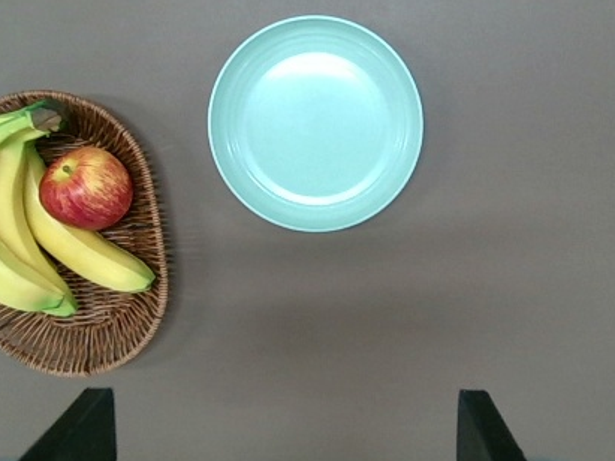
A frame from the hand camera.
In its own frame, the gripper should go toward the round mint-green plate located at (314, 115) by 0.0 cm right and 9.1 cm up.
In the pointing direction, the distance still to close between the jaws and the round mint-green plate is 39.7 cm.
